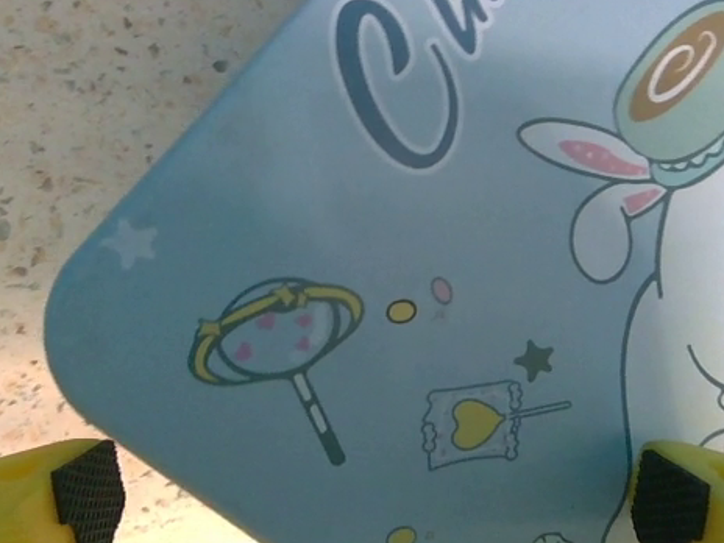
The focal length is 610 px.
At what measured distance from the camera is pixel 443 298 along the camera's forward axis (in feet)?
0.27

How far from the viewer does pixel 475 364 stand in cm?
8.5

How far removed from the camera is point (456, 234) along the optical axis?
8.3cm

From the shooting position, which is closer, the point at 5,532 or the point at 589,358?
the point at 5,532

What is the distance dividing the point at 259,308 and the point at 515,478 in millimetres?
44

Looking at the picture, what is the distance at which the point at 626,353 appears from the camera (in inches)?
3.54

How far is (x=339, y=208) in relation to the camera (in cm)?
7.9

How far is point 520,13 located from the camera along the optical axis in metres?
0.08

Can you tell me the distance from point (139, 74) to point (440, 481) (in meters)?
0.11

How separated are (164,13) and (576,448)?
5.04 inches

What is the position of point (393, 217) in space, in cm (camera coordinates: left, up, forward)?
(-0.4, 0.7, 8.1)

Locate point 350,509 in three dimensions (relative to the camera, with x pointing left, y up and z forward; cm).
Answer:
(0.2, -3.2, 8.3)

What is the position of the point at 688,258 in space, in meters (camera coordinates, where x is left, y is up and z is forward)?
(-0.049, 0.002, 0.091)

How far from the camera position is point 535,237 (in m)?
0.09

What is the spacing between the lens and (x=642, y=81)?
87 millimetres

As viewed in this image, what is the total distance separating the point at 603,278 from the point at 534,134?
0.076ft

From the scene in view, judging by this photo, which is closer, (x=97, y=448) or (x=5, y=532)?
(x=5, y=532)

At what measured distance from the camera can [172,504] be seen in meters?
0.15

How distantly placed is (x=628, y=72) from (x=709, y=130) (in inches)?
0.64

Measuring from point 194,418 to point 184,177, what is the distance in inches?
1.20
